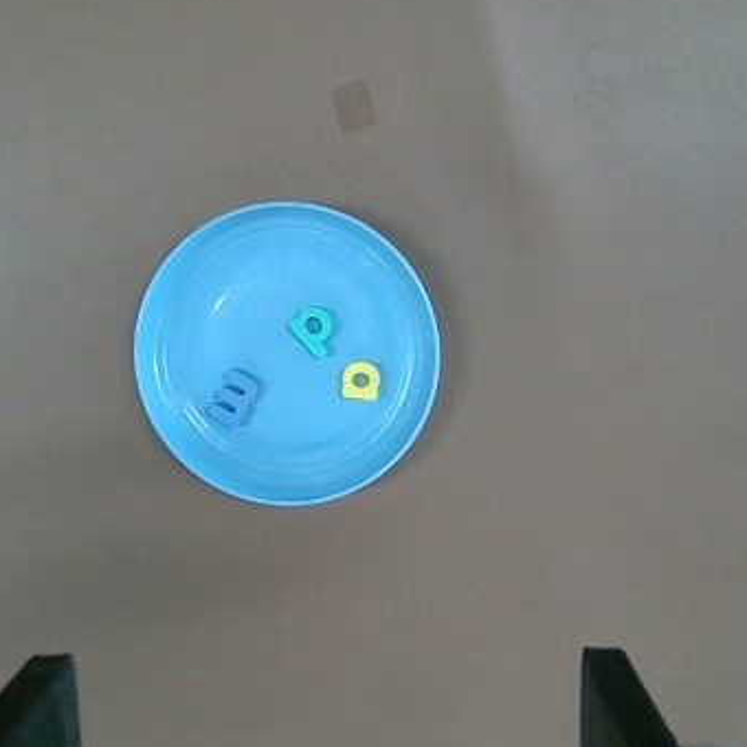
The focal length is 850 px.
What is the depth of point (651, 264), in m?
0.564
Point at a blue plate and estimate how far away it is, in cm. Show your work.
Pixel: (284, 326)
Edges: (135, 353), (438, 353)
Size in pixels = 438 − 135 = 303 px
Actual size ≈ 19.7 cm
Depth = focal length × actual size ÷ size in pixels = 850 × 19.7 ÷ 303 = 55.3 cm
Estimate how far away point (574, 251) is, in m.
0.564
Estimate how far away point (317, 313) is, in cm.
56.2
